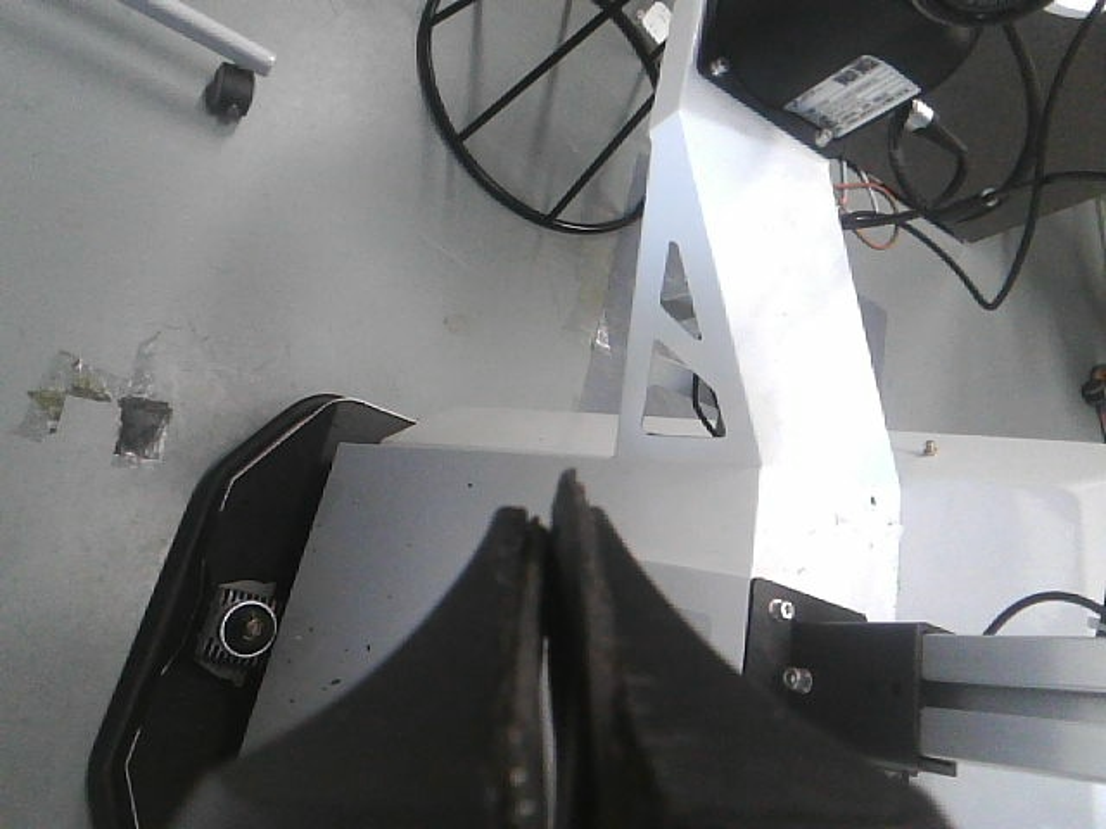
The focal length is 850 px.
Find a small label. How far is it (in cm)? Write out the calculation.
Pixel: (870, 87)
Endpoints: (808, 121), (897, 71)
Apparent span = sqrt((897 - 808)^2 + (121 - 71)^2) = 102 px
Real span ≈ 5.0 cm
Distance = focal length * real span / apparent span = 850 * 5.0 / 102 = 41.7 cm
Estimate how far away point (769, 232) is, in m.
0.45
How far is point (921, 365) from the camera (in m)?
1.81
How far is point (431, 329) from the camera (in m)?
1.16
